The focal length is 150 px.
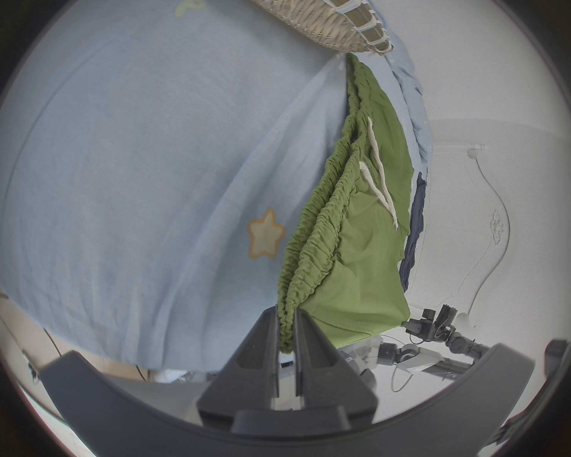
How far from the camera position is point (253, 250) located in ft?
0.36

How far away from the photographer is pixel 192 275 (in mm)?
85

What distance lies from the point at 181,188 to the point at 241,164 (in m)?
0.04

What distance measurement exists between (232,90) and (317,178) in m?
0.10

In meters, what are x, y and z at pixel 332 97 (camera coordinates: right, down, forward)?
(0.053, -0.149, 0.138)

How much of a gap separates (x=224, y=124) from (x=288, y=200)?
0.240ft

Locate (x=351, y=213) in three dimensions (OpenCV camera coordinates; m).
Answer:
(0.066, -0.015, 0.147)

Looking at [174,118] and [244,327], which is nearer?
[174,118]

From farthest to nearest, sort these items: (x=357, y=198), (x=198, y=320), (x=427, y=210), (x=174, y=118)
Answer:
(x=427, y=210), (x=357, y=198), (x=198, y=320), (x=174, y=118)

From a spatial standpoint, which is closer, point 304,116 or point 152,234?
point 152,234

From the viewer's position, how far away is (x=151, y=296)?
0.228ft

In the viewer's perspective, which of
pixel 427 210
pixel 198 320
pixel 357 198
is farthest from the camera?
pixel 427 210

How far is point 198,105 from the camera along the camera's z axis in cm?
6.9

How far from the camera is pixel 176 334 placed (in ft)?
0.26

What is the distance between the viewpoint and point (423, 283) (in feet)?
2.33

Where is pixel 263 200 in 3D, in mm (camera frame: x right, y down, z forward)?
(-16, -20, 110)

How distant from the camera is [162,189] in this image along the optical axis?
68 mm

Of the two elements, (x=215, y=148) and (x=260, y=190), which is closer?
(x=215, y=148)

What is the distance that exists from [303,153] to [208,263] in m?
0.11

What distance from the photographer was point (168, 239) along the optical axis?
0.07 metres

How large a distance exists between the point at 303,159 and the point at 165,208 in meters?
0.11

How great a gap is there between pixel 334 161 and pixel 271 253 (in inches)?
3.83

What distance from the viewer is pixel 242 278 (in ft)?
0.36
